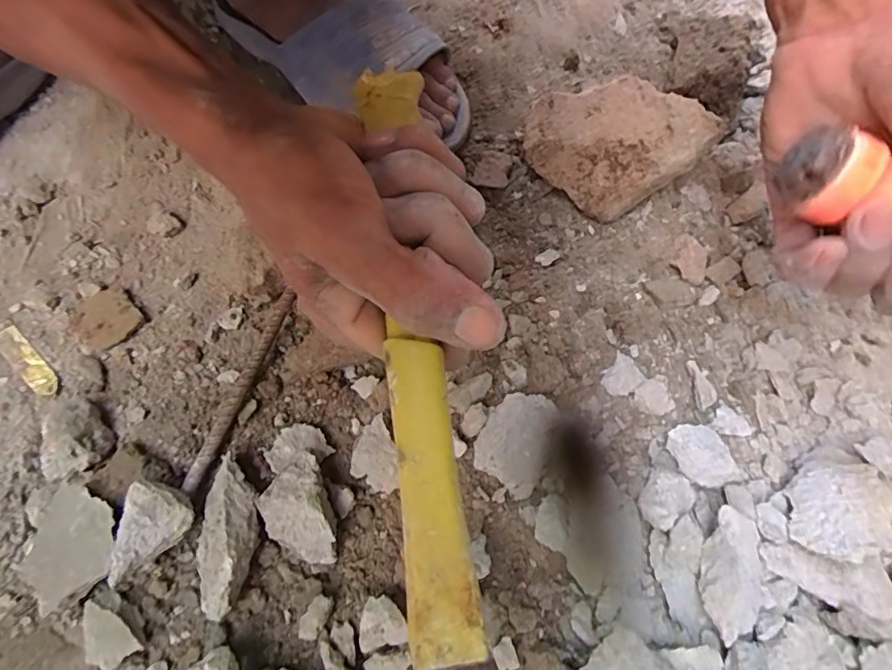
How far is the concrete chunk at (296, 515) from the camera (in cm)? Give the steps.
Opposite edges: (298, 454), (334, 563)
Real size ~ 6.0 cm
Apparent size = sqrt((334 - 298)**2 + (563 - 454)**2) = 115 px
Focal length ~ 500 px
Depth = focal length * real size / apparent size = 500 * 6.0 / 115 = 26.1 cm
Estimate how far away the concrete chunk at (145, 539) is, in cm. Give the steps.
Opposite edges: (141, 479), (113, 587)
Real size ~ 5.6 cm
Apparent size = sqrt((141 - 113)**2 + (587 - 479)**2) = 112 px
Depth = focal length * real size / apparent size = 500 * 5.6 / 112 = 25.0 cm
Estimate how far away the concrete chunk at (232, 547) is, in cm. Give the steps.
Opposite edges: (239, 465), (209, 620)
Real size ~ 8.1 cm
Apparent size = sqrt((239 - 209)**2 + (620 - 465)**2) = 158 px
Depth = focal length * real size / apparent size = 500 * 8.1 / 158 = 25.6 cm
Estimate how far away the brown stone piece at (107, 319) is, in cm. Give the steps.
Opposite edges: (76, 339), (131, 298)
Real size ~ 4.3 cm
Apparent size = sqrt((131 - 76)**2 + (339 - 298)**2) = 69 px
Depth = focal length * real size / apparent size = 500 * 4.3 / 69 = 31.2 cm
